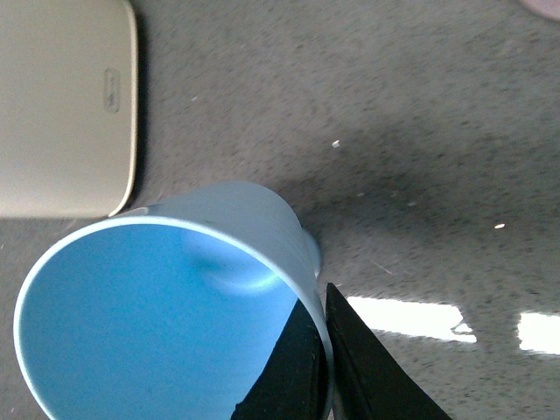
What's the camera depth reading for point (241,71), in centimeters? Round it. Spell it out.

Thirty-one centimetres.

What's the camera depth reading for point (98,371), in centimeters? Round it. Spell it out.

Eleven centimetres.

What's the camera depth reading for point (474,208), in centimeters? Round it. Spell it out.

Twenty-two centimetres.

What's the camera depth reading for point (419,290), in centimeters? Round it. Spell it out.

Twenty-four centimetres.

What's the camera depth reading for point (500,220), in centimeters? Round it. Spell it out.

Twenty-two centimetres.

